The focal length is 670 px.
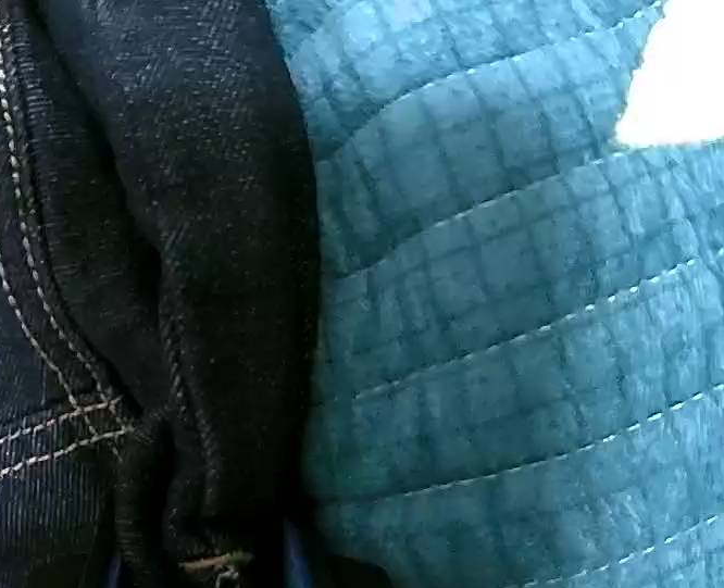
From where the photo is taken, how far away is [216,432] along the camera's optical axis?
9.7 cm

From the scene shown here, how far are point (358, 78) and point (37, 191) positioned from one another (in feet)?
0.189

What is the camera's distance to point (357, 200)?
105 millimetres

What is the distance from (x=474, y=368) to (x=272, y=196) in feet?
0.132

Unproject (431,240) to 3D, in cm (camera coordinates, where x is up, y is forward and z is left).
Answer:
(0.8, 10.3, -1.1)

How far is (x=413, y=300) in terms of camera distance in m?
0.103

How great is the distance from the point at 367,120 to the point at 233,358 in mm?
43

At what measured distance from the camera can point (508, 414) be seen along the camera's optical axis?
0.328 feet

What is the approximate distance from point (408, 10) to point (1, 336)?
0.091 m

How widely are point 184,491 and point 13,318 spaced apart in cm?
4.5

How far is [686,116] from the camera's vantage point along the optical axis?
0.094 metres

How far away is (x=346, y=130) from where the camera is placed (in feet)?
0.346

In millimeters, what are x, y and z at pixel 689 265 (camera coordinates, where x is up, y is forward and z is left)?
(5, 93, -50)

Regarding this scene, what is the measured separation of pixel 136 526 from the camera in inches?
3.77

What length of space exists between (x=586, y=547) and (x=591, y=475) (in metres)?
0.012

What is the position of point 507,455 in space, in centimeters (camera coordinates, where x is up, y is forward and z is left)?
(-2.4, 10.0, -2.3)

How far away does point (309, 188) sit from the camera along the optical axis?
0.104 metres

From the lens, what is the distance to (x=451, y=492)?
0.334 feet
